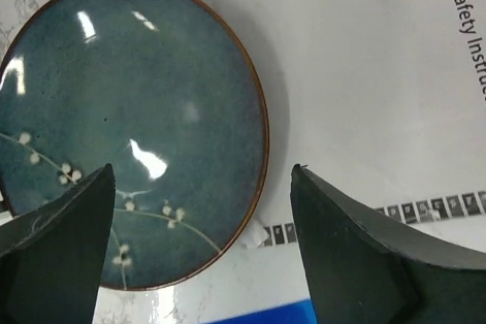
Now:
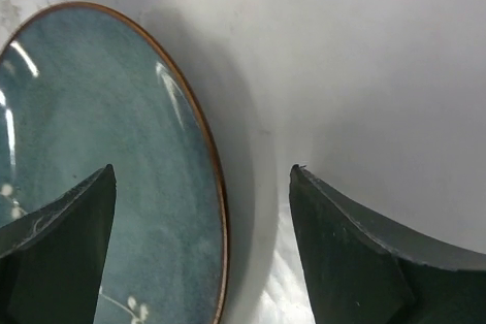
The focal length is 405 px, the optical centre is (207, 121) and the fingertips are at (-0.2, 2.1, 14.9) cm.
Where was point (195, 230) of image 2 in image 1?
[233, 141]
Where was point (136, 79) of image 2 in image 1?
[180, 37]
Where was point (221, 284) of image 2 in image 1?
[261, 171]
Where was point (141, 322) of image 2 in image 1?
[178, 221]
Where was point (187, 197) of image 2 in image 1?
[225, 120]
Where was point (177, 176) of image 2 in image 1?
[216, 106]
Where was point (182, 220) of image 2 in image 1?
[218, 137]
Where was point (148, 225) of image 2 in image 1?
[183, 146]
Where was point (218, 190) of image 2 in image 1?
[261, 106]
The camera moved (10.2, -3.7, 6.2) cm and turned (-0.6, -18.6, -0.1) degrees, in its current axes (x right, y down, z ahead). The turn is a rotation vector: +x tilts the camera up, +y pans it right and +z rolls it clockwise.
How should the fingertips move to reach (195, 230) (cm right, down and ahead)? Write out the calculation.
Match in image 1: (233, 141)
Lens distortion: small
Corrected for the turn = (233, 141) rotated by (0.6, 18.6, 0.1) degrees = (373, 138)
Parallax in x = 373 - 195 = 178 px
Pixels from centre = 373 - 207 = 166 px
Depth = (focal length * move right - pixels from centre * move ahead) / parallax = (405 * 10.2 - 166 * 6.2) / 178 = (4131 - 1029.2) / 178 = 3101.8 / 178 = 17.4 cm
Right of the camera = (x - centre x) * depth / focal length = (195 - 207) * 17.4 / 405 = -0.5 cm
Down from the camera = (y - centre y) * depth / focal length = (230 - 121) * 17.4 / 405 = 4.7 cm
From the fingertips = (right, down, depth) - fingertips = (-0.5, 4.7, 17.4) - (-0.2, 2.1, 14.9) = (-0.3, 2.6, 2.5) cm
If I closed now, would that point be between the fingertips? no
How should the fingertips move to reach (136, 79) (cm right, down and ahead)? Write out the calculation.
Match in image 1: (180, 37)
Lens distortion: small
Corrected for the turn = (180, 37) rotated by (0.6, 18.6, 0.1) degrees = (314, 30)
Parallax in x = 314 - 136 = 178 px
Pixels from centre = 314 - 207 = 107 px
Depth = (focal length * move right - pixels from centre * move ahead) / parallax = (405 * 10.2 - 107 * 6.2) / 178 = (4131 - 663.4) / 178 = 3467.6 / 178 = 19.5 cm
Right of the camera = (x - centre x) * depth / focal length = (136 - 207) * 19.5 / 405 = -3.4 cm
Down from the camera = (y - centre y) * depth / focal length = (79 - 121) * 19.5 / 405 = -2.0 cm
From the fingertips = (right, down, depth) - fingertips = (-3.4, -2.0, 19.5) - (-0.2, 2.1, 14.9) = (-3.2, -4.1, 4.6) cm
If I closed now, would that point be between the fingertips? no
